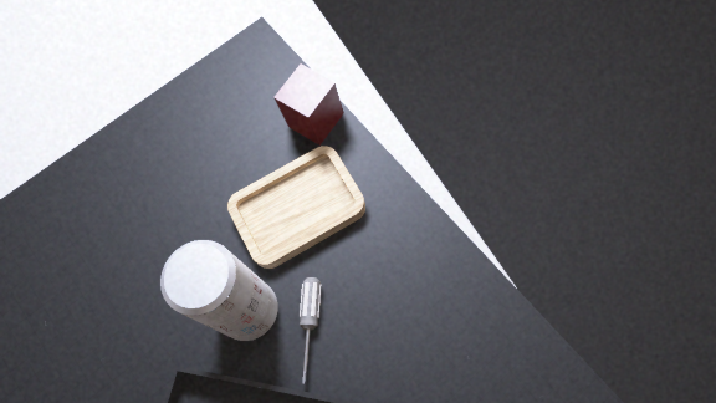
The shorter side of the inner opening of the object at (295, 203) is 6.1 cm.
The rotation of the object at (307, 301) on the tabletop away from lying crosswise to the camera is 87 deg.
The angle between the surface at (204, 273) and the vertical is 90 deg.
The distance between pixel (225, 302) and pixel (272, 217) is 15.5 cm.
